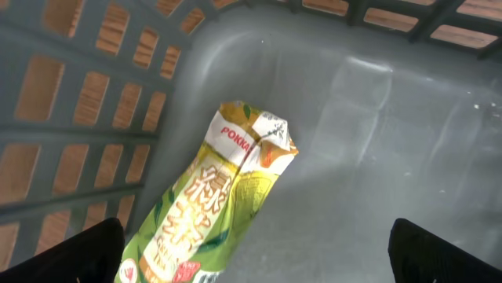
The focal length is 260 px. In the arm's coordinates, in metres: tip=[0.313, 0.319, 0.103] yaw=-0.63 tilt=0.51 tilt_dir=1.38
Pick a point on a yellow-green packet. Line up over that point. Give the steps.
Yellow-green packet: at (178, 251)
Spot straight below the gripper: (277, 192)
Gap right in the picture ~ -0.048 m
Gap up in the picture ~ -0.026 m
Picture right, in the arm's axes = (cos(yaw), sin(yaw)) = (cos(-0.63), sin(-0.63)) = (0.808, -0.589)
Picture up, in the arm's axes = (-sin(yaw), cos(yaw)) = (0.589, 0.808)
Move = gap right * picture right + gap up * picture up = -0.048 * (0.808, -0.589) + (-0.026) * (0.589, 0.808) = (-0.054, 0.007) m
Goal = tip + move = (0.313, 0.319) + (-0.054, 0.007) = (0.259, 0.326) m
Distance to move = sqrt((-0.054)**2 + 0.007**2) = 0.054 m
Lined up to begin with (within 0.02 m)? 0.054 >= 0.02, so no
